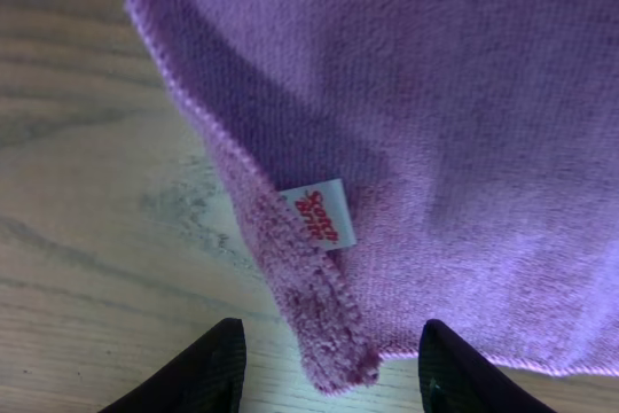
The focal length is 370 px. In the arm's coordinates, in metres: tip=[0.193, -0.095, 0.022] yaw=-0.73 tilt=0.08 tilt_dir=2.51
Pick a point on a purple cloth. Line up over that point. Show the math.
Purple cloth: pixel (492, 113)
Where the gripper would land: (327, 322)
Error right in the picture ≈ 0.042 m
Error up in the picture ≈ 0.051 m
Picture right, in the arm's axes = (cos(yaw), sin(yaw)) = (cos(-0.73), sin(-0.73)) = (0.745, -0.667)
Picture up, in the arm's axes = (-sin(yaw), cos(yaw)) = (0.667, 0.745)
Move = error right * picture right + error up * picture up = 0.042 * (0.745, -0.667) + 0.051 * (0.667, 0.745) = (0.065, 0.010) m
Goal = tip + move = (0.193, -0.095) + (0.065, 0.010) = (0.258, -0.085) m
Distance to move = sqrt(0.065^2 + 0.010^2) = 0.066 m
Lined up before moving (within 0.02 m)? 0.066 >= 0.02, so no
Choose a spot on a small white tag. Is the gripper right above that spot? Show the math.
Small white tag: pixel (316, 201)
Where the gripper would land: (327, 322)
Error right in the picture ≈ -0.006 m
Error up in the picture ≈ 0.023 m
Picture right, in the arm's axes = (cos(yaw), sin(yaw)) = (cos(-0.73), sin(-0.73)) = (0.745, -0.667)
Picture up, in the arm's axes = (-sin(yaw), cos(yaw)) = (0.667, 0.745)
Move = error right * picture right + error up * picture up = -0.006 * (0.745, -0.667) + 0.023 * (0.667, 0.745) = (0.011, 0.021) m
Goal = tip + move = (0.193, -0.095) + (0.011, 0.021) = (0.204, -0.074) m
Distance to move = sqrt(0.011^2 + 0.021^2) = 0.024 m
Lined up (within 0.02 m)? 0.024 >= 0.02, so no
